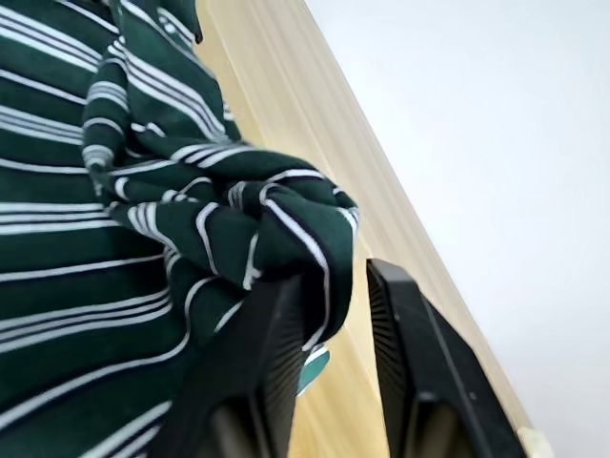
How much distance separates the camera from the spot at (529, 29)?
Options: 48.8 cm | 79.1 cm | 30.1 cm
48.8 cm
Between the spot at (529, 29) and the spot at (295, 374), how far is it?
Options: 69.0 cm | 41.0 cm
69.0 cm
the camera and the spot at (509, 188) less than 40 cm apart?
Options: Yes | No
No
I'm trying to tell which is farther from the camera, the spot at (295, 374) or the spot at (536, 259).
Options: the spot at (295, 374) | the spot at (536, 259)
the spot at (536, 259)
Can you tell if the spot at (432, 351) is more than 15 cm away from the camera?
Options: No | Yes
No
Let me check the distance from the spot at (419, 99) to the spot at (536, 259).
Options: 38.2 cm | 59.6 cm | 24.5 cm
38.2 cm
Distance of the spot at (419, 99) from camera < 90 cm?
Options: Yes | No
Yes
Looking at this photo, what's the depth of the spot at (469, 111)?
Options: 55.6 cm | 37.7 cm | 120.8 cm | 81.9 cm
55.6 cm
